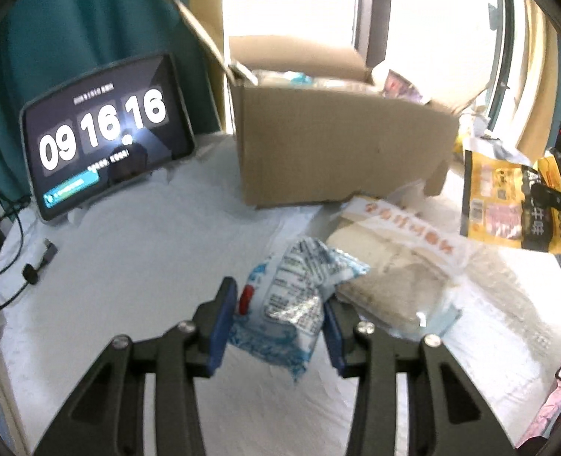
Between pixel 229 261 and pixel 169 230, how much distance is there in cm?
7.4

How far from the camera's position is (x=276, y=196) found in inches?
8.20

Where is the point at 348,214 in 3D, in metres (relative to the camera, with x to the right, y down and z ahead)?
(0.058, -0.012, 0.190)

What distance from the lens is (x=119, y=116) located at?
21.9cm

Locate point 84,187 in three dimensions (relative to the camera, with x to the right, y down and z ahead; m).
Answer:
(-0.249, -0.052, 0.209)

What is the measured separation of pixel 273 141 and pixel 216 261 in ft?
0.365

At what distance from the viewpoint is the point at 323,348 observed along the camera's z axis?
0.145 metres

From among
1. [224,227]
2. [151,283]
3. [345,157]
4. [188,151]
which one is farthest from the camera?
[188,151]

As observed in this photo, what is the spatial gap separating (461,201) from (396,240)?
236 millimetres

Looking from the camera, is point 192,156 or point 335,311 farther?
point 192,156

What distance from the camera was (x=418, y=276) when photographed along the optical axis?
14.1cm

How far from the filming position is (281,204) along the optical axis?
240 mm

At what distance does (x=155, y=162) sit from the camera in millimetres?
264

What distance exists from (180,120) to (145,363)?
11.86 inches

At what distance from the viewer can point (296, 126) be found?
0.550ft

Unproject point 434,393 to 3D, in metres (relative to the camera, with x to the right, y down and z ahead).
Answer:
(0.045, 0.048, 0.042)

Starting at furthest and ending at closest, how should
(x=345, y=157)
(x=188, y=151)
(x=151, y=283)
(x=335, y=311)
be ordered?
(x=188, y=151), (x=345, y=157), (x=151, y=283), (x=335, y=311)

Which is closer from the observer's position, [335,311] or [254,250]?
[335,311]

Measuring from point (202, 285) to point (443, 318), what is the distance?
0.196 m

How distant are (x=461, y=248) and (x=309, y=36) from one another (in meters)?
0.472

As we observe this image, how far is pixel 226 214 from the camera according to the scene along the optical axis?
231 mm

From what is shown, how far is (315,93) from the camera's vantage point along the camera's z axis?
153 mm
